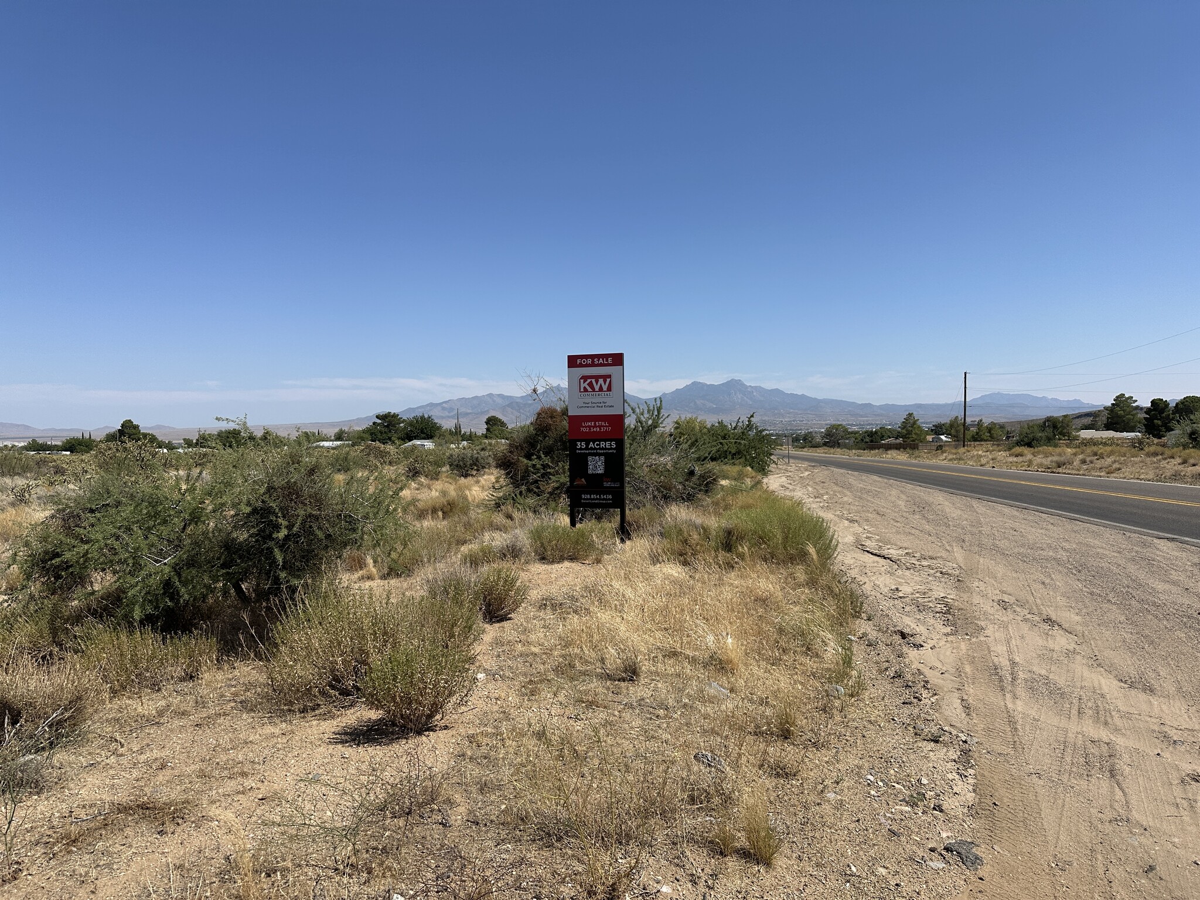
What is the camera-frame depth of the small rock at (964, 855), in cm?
335.2
